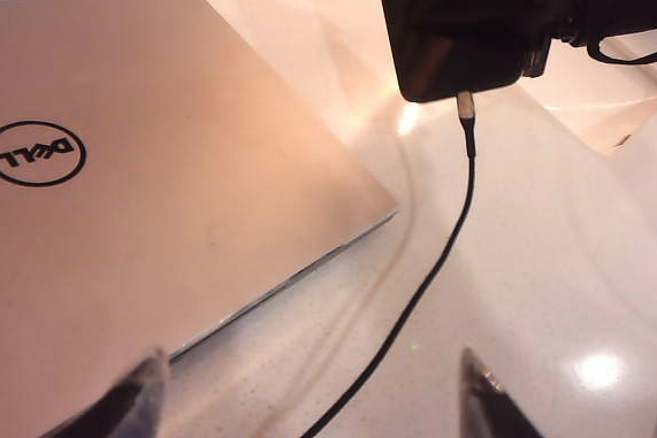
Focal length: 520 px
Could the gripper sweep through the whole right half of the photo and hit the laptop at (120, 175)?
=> no
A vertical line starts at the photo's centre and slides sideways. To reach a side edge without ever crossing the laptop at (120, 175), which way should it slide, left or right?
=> right
